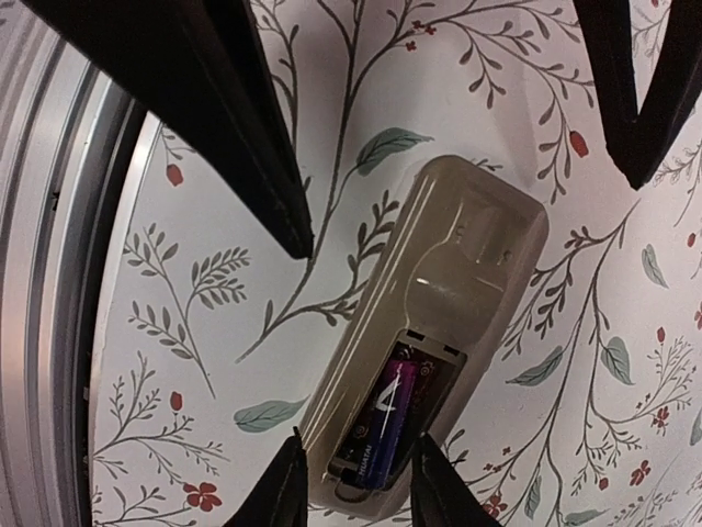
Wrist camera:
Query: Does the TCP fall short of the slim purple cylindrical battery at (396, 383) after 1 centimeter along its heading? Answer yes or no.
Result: yes
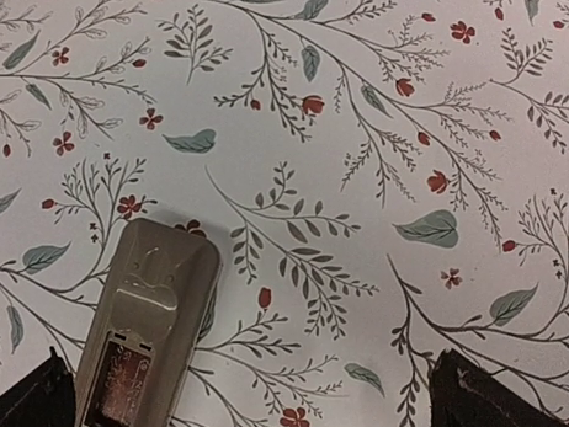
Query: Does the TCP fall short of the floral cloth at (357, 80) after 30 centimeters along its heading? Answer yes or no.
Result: no
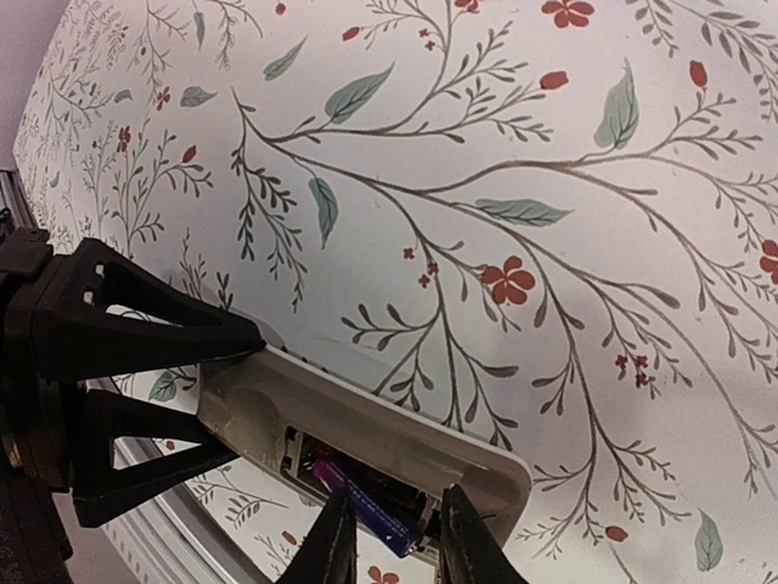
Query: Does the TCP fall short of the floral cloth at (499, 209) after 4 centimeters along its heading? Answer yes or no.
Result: yes
